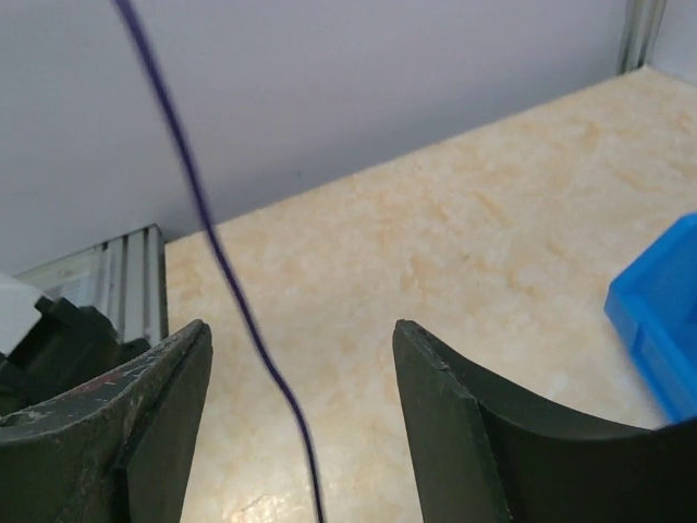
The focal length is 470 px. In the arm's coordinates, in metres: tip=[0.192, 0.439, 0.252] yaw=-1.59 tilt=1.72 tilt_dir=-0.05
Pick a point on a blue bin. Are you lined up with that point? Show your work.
Blue bin: pixel (693, 296)
Going straight down, the gripper lands: below the picture
Offset right in the picture ~ 0.247 m
Offset up in the picture ~ 0.143 m
Picture right, in the arm's axes = (cos(yaw), sin(yaw)) = (cos(-1.59), sin(-1.59)) = (-0.019, -1.000)
Picture up, in the arm's axes = (-sin(yaw), cos(yaw)) = (1.000, -0.019)
Move = offset right * picture right + offset up * picture up = 0.247 * (-0.019, -1.000) + 0.143 * (1.000, -0.019) = (0.138, -0.250) m
New position = tip + move = (0.192, 0.439) + (0.138, -0.250) = (0.330, 0.189) m
Distance to move = sqrt(0.138**2 + (-0.250)**2) = 0.286 m
Lined up (within 0.02 m)? 0.286 >= 0.02, so no
